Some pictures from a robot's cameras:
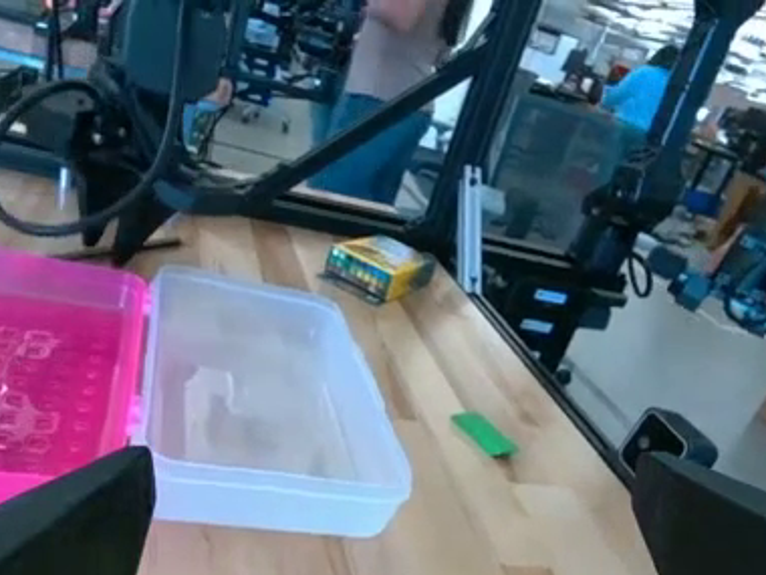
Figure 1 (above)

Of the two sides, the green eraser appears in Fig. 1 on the right.
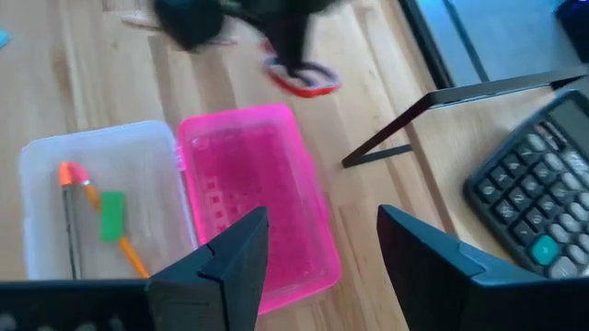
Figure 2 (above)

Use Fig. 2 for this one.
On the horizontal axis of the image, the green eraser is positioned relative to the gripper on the left.
